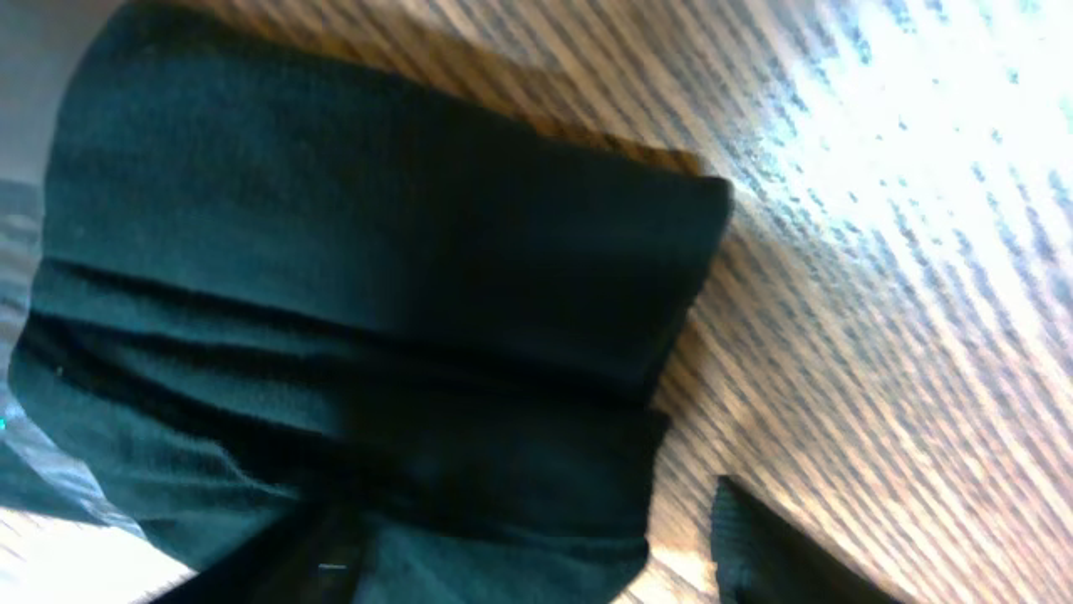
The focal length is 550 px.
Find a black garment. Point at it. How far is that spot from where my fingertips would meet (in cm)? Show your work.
Where the fingertips would meet: pixel (533, 496), depth ≈ 9.5 cm
Black garment: pixel (366, 286), depth ≈ 8.7 cm
Ahead = object depth - fingertip depth = 8.7 - 9.5 = -0.8 cm
Right of the fingertips ≈ -2.7 cm
Down from the fingertips ≈ -3.7 cm
Total distance = √(ahead² + right² + down²) = √((-0.8)² + (-2.7)² + (-3.7)²) = 4.6 cm
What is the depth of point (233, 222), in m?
0.086
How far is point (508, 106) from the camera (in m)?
0.082
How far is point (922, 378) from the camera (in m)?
0.087
